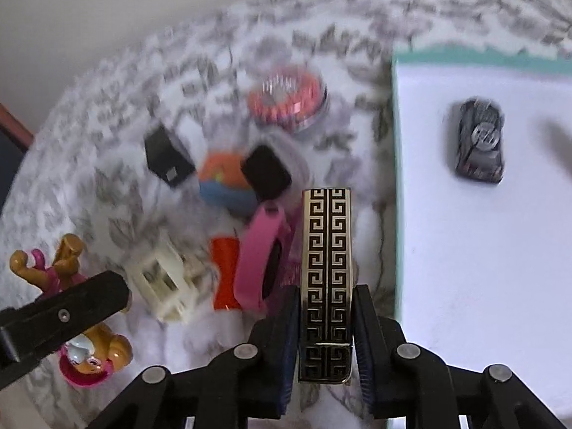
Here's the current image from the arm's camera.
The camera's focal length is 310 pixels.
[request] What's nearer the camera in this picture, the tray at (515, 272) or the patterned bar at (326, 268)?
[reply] The patterned bar, I think.
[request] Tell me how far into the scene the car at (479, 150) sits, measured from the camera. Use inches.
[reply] Depth: 6.8 in.
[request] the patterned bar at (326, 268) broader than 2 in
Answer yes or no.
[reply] No
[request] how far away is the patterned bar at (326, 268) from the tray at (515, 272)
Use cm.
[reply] Around 12.9 cm.
